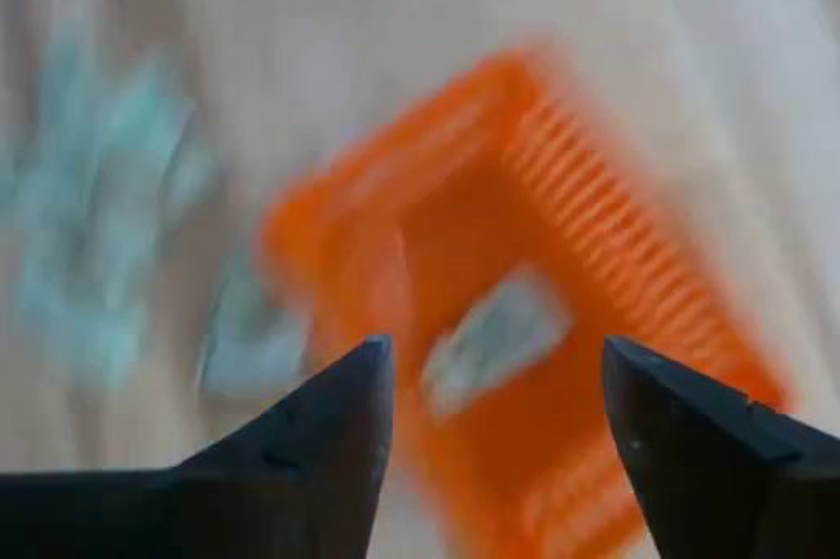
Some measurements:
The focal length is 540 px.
**Can you confirm the bin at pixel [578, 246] lies to the right of the end effector? Yes or no?**
yes

**By how much should the gripper move forward to bring its tips level with the bin?**
approximately 117 millimeters

